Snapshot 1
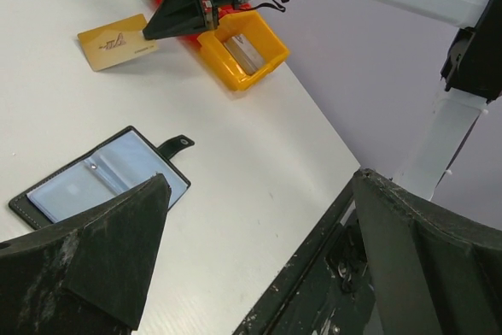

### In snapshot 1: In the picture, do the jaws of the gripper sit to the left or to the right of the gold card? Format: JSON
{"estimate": "right"}

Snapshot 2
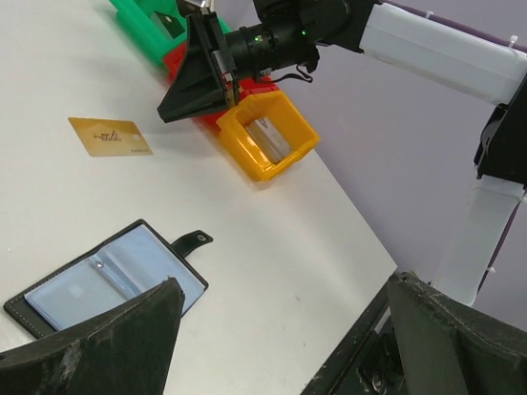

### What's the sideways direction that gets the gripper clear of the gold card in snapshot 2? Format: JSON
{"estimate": "right"}

